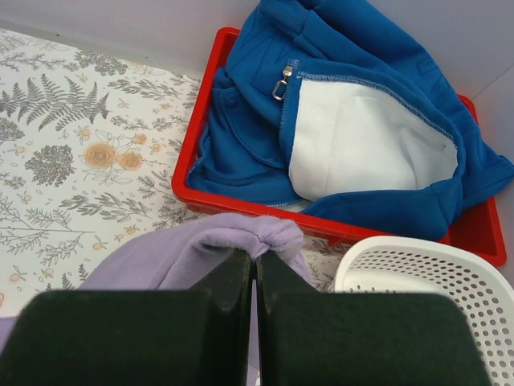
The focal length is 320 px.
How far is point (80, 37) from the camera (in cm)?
50.4
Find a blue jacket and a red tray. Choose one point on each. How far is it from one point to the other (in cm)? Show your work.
Blue jacket: pixel (370, 137), depth ~ 39.3 cm
Red tray: pixel (475, 233), depth ~ 44.4 cm
Offset across the image ~ 21.1 cm
Depth offset = 44.4 - 39.3 = 5.1 cm
Straight-line distance = sqrt(offset across the image**2 + depth offset**2) = sqrt(21.1**2 + 5.1**2) = 21.7 cm
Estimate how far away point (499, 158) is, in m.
0.42
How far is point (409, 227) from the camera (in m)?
0.39
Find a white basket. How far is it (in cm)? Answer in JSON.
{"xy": [381, 263], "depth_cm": 41.4}
